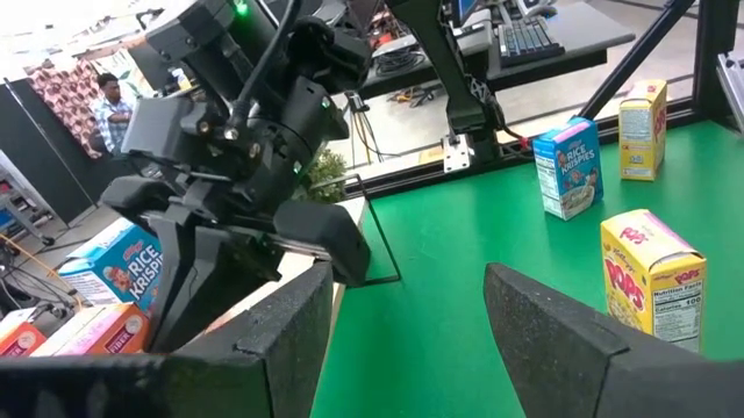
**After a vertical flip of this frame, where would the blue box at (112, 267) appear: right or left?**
Left

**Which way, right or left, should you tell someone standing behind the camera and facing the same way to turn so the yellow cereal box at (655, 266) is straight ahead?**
Right

